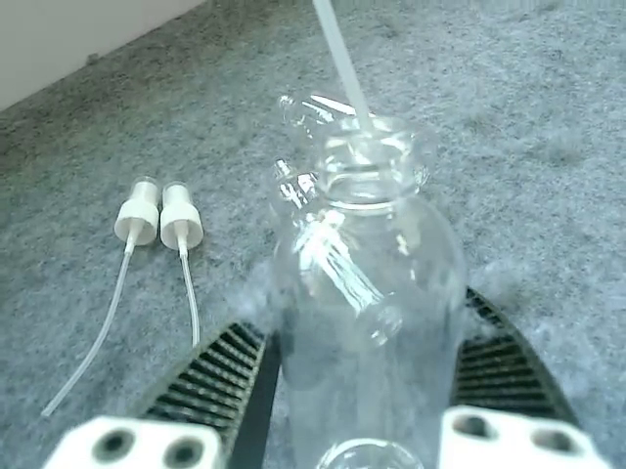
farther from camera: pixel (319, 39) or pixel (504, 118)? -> Pixel (319, 39)
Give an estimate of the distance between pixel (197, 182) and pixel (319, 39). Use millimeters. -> 189 mm
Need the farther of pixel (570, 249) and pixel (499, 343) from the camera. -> Pixel (570, 249)
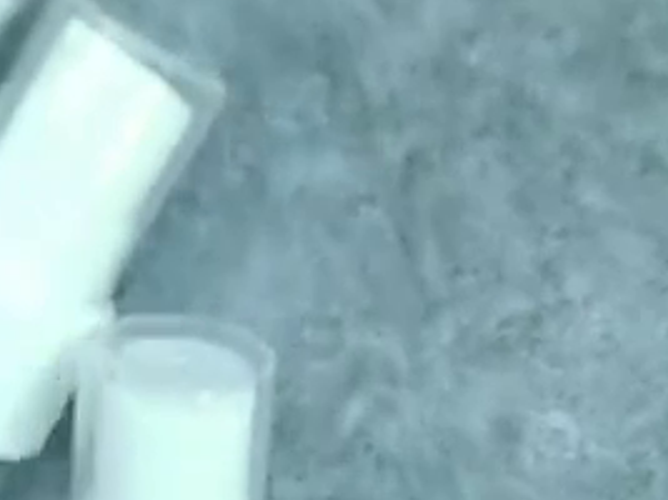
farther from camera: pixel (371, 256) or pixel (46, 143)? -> Pixel (371, 256)
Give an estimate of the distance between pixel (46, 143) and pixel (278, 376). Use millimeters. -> 39 mm
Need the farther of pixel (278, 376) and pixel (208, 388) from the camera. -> Pixel (278, 376)
